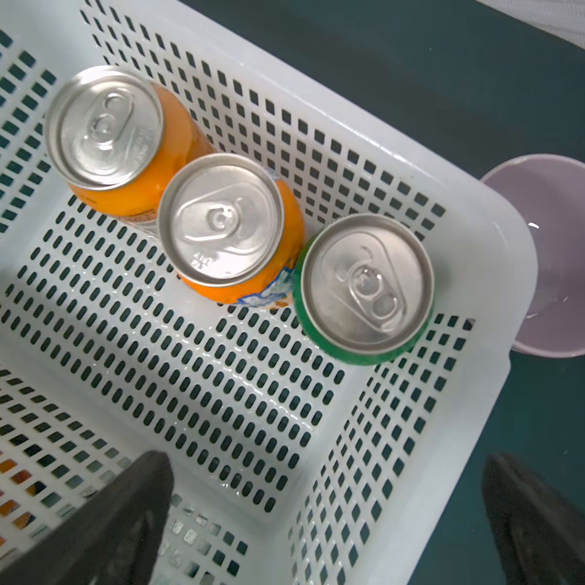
Which of the green Sprite can @ (364, 275) or the orange can @ (124, 135) would come nearer the other if slid rightward in the camera's view?

the orange can

To set a sponge in the same half of the image as the orange can @ (124, 135), should the robot put it in the right or left half?

left

Treating the image as a 2D array with row 0 at the bottom, is the orange can @ (124, 135) in a higher-numbered row than the green Sprite can @ (364, 275)?

yes

